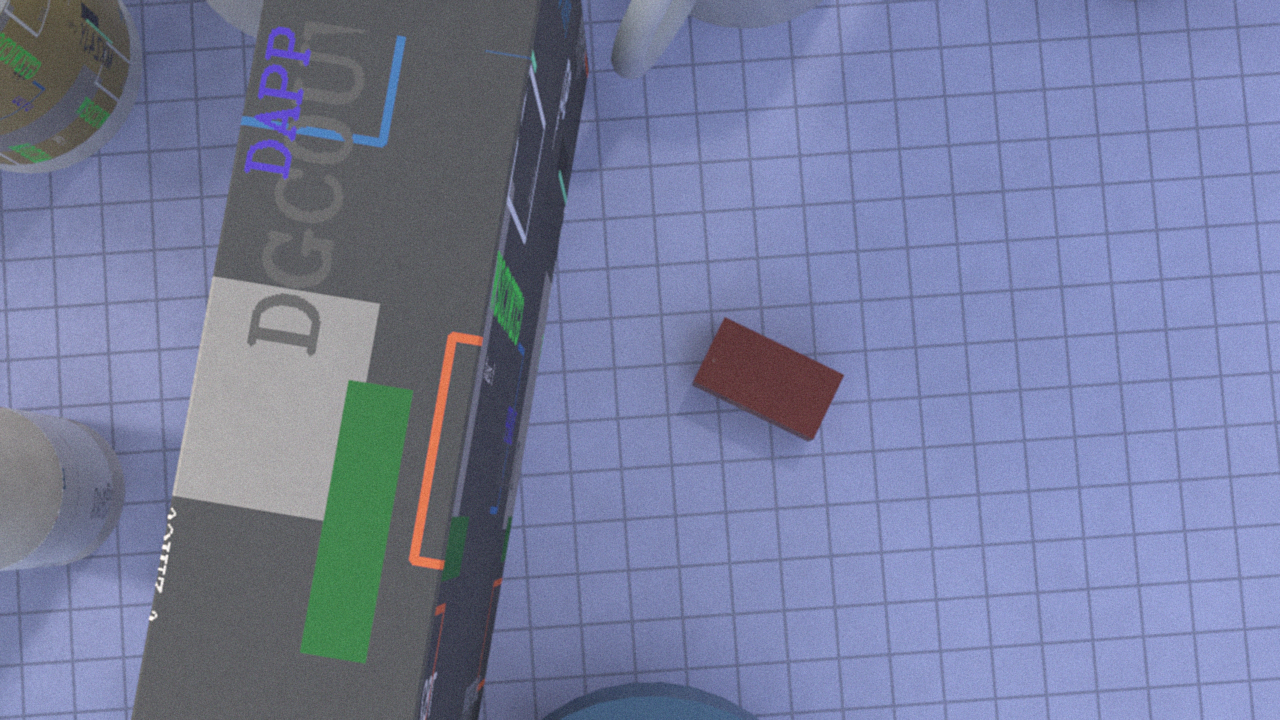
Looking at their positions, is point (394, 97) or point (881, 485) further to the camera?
point (881, 485)

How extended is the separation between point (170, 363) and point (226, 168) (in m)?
0.064

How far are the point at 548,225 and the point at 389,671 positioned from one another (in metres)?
0.179

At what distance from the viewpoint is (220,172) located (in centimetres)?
61.0

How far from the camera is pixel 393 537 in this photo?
404mm

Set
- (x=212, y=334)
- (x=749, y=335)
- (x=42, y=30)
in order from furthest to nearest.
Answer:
(x=749, y=335), (x=42, y=30), (x=212, y=334)

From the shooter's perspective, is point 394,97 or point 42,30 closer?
point 394,97

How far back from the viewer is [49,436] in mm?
541

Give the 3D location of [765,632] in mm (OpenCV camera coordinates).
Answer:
(39, 84, 599)

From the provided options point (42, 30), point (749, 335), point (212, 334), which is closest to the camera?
point (212, 334)

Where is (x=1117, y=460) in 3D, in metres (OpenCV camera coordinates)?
(0.148, 0.031, 0.603)

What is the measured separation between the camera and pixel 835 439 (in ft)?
1.979

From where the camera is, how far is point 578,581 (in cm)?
60.0

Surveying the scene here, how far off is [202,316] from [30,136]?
77mm

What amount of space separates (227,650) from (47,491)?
0.478ft

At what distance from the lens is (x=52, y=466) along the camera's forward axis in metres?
0.530

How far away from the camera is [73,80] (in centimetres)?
55.5

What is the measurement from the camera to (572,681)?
597 mm

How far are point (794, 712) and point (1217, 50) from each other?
0.247 meters

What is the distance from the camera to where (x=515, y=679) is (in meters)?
0.597

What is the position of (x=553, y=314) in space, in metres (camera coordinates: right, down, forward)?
(-0.027, -0.014, 0.606)

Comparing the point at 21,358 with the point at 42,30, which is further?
the point at 21,358

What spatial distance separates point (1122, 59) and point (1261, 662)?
0.633 ft
